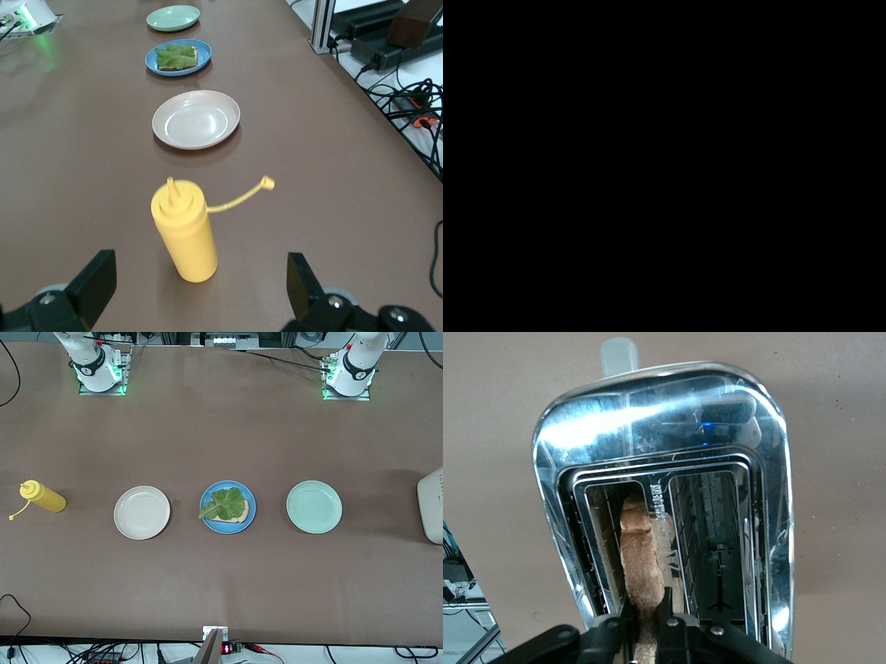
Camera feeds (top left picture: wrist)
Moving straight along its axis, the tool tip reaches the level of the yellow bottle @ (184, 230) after 143 mm.
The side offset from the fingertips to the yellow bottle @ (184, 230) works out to 29 mm left.
